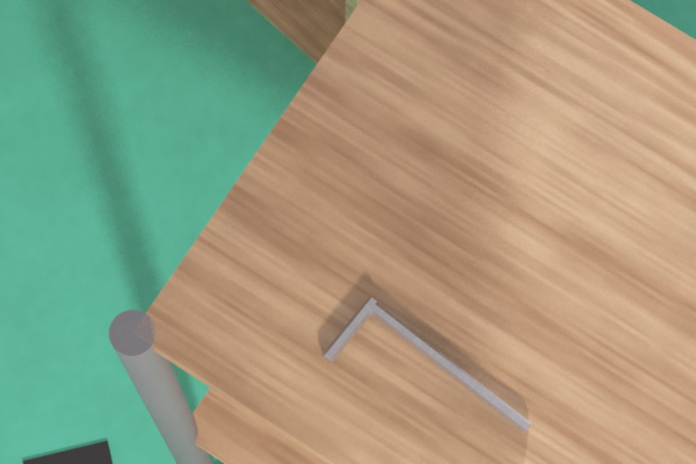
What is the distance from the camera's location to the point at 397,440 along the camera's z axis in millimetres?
822

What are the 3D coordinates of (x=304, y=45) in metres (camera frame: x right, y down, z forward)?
(-0.031, -0.131, 1.440)

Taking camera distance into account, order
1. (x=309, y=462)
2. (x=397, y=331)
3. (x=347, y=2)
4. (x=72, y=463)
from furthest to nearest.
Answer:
1. (x=72, y=463)
2. (x=347, y=2)
3. (x=309, y=462)
4. (x=397, y=331)

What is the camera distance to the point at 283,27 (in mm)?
1443

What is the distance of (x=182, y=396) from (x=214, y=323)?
0.510ft

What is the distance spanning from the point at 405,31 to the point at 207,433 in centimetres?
31.7

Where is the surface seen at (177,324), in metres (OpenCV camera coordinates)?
(-0.069, 0.038, 0.833)

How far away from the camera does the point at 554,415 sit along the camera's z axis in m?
0.82

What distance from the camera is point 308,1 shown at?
1448mm

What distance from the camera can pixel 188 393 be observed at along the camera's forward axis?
4.558 ft

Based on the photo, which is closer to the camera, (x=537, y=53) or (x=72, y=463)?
(x=537, y=53)

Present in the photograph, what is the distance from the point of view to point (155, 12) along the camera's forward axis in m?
1.46

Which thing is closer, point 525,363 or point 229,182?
point 525,363

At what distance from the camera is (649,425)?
82.5cm

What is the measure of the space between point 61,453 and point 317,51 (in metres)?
0.33

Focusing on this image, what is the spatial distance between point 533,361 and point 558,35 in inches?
5.52

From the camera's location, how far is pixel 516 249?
0.84 meters

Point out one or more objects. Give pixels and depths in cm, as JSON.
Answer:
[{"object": "hex key", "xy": [425, 351], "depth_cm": 82.6}]
